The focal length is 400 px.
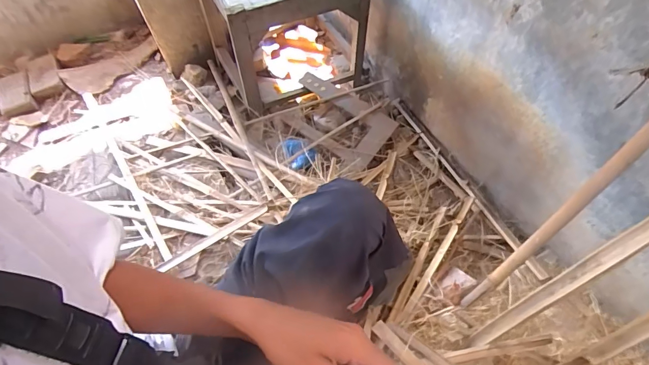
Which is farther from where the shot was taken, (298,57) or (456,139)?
(298,57)

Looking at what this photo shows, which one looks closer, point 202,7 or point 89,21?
point 202,7

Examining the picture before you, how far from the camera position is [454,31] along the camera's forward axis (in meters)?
1.001

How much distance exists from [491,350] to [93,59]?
1.722m

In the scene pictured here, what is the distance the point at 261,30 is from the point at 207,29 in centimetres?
34.9

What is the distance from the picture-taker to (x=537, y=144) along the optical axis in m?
0.914

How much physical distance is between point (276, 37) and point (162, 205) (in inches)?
31.33

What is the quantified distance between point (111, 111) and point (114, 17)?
0.466 m

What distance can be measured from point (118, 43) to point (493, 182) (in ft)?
4.956

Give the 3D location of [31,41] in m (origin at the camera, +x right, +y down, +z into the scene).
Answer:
(-1.141, -0.550, 1.554)

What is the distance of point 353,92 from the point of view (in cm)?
137.9

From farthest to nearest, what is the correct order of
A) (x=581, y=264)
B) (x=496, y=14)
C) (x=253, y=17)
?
(x=253, y=17), (x=496, y=14), (x=581, y=264)

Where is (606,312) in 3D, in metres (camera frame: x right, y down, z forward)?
(0.664, 0.306, 0.940)

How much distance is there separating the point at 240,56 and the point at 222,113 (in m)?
0.212

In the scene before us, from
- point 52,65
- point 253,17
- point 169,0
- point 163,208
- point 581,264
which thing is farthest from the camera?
point 52,65

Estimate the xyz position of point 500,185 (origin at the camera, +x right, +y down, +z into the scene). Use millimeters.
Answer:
(485, 8, 1099)

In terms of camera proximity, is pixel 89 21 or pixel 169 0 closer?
pixel 169 0

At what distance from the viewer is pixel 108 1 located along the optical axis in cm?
156.8

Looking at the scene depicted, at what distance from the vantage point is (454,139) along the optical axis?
121.4 centimetres

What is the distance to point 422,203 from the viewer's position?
3.800 ft

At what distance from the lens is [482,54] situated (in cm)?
93.2

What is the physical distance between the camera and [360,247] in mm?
522

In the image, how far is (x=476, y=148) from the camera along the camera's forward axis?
1.142 metres
